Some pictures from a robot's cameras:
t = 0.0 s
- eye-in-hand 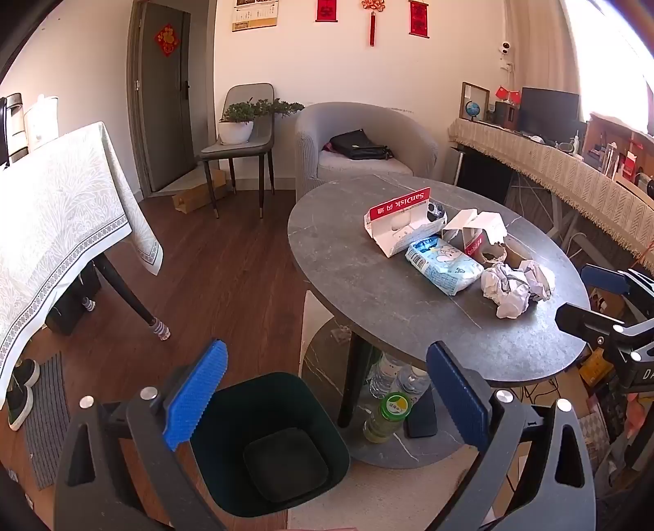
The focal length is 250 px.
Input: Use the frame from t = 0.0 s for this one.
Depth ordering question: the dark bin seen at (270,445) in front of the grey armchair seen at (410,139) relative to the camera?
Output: yes
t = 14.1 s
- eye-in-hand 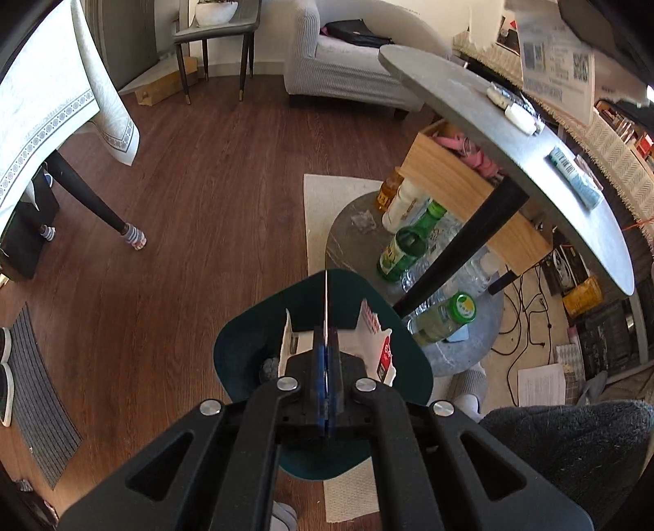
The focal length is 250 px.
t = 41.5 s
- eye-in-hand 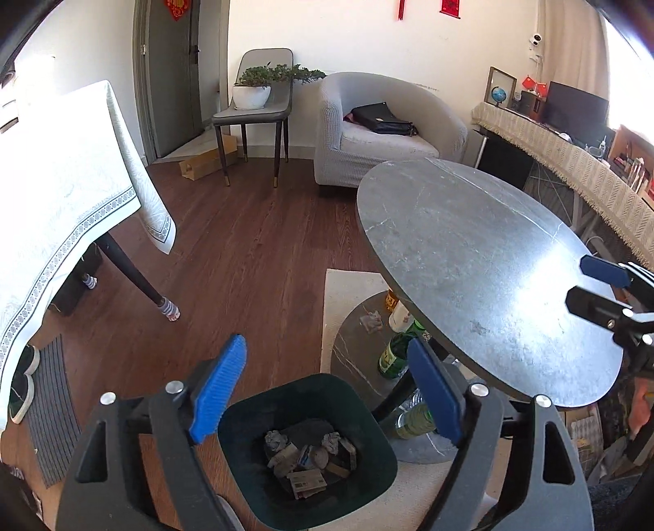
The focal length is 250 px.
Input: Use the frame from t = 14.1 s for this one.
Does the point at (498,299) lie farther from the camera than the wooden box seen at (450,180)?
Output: yes
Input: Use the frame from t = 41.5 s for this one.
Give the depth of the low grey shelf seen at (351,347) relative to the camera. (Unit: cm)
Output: 56.9cm
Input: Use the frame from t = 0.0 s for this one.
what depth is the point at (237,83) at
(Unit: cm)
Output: 131.8cm
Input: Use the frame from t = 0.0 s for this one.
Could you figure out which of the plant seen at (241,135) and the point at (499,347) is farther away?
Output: the plant seen at (241,135)
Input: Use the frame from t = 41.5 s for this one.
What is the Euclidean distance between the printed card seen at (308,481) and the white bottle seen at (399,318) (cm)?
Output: 44.1cm
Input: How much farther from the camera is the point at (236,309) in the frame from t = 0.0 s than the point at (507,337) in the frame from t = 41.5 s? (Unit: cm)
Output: 72.8cm
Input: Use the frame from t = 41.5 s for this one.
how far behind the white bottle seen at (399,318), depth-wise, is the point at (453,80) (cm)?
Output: 59.0cm
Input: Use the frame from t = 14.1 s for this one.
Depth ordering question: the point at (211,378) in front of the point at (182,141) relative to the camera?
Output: yes
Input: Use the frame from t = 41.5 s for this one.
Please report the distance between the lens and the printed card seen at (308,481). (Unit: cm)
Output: 41.0cm
